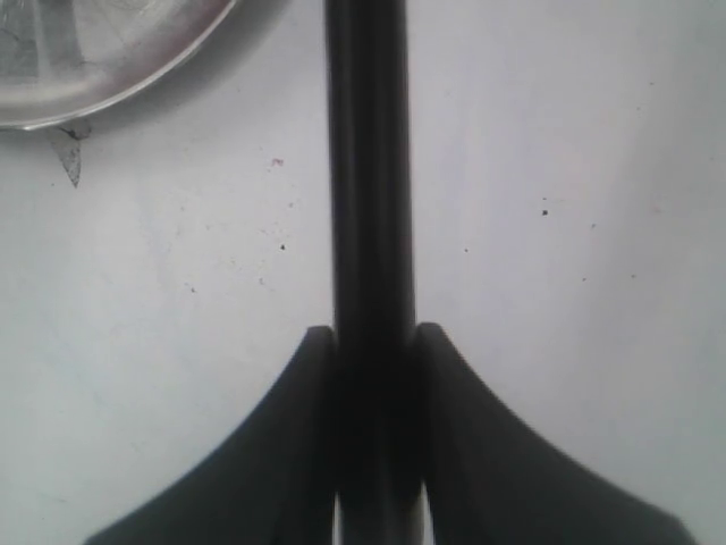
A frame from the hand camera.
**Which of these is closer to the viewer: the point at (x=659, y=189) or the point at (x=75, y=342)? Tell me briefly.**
Should be the point at (x=659, y=189).

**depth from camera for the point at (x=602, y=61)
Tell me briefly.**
About 227 millimetres.

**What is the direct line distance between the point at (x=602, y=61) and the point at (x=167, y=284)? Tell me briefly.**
It comes to 208 millimetres.

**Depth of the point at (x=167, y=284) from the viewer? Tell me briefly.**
It's roughly 253 millimetres from the lens.

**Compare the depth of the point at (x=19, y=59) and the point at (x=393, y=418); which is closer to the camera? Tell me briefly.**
Closer: the point at (x=393, y=418)

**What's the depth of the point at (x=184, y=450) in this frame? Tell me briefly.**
The point at (x=184, y=450) sits about 253 millimetres away.

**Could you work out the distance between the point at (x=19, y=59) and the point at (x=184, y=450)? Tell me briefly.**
roughly 190 millimetres

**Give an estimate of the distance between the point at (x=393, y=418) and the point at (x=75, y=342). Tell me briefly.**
Somewhere around 207 millimetres.

